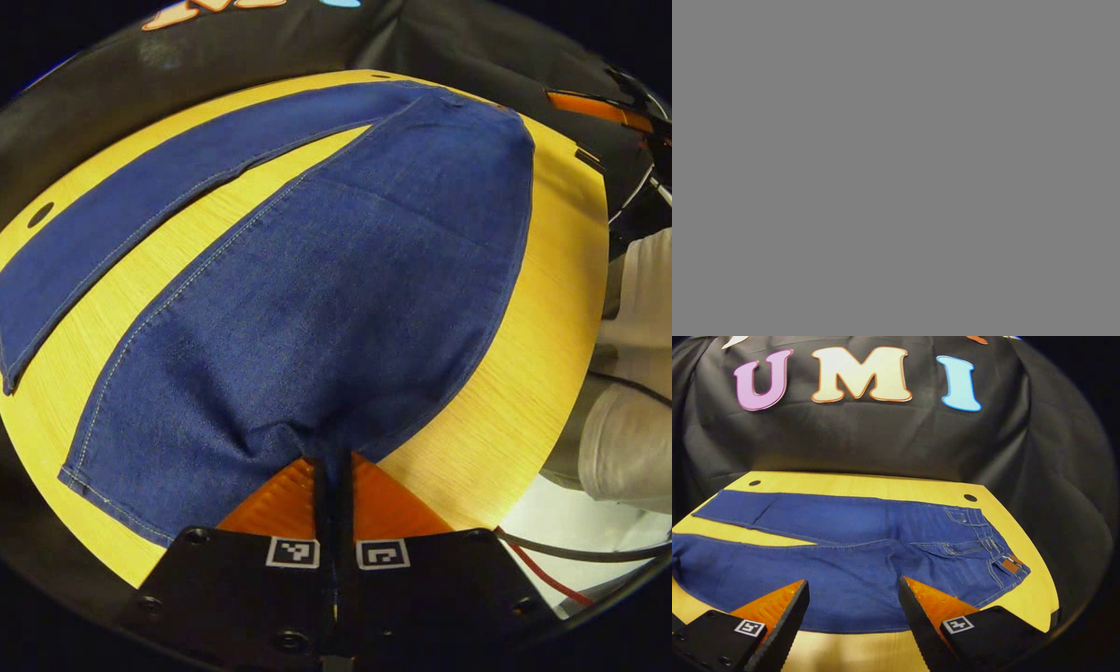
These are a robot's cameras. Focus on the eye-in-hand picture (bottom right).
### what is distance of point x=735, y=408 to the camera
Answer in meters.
0.413 m.

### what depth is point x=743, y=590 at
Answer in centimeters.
19.0 cm.

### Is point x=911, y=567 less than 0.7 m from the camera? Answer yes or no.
Yes.

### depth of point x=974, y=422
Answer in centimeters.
63.2 cm.

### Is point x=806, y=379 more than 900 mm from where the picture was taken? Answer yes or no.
No.

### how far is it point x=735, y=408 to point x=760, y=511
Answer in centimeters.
56.3 cm.

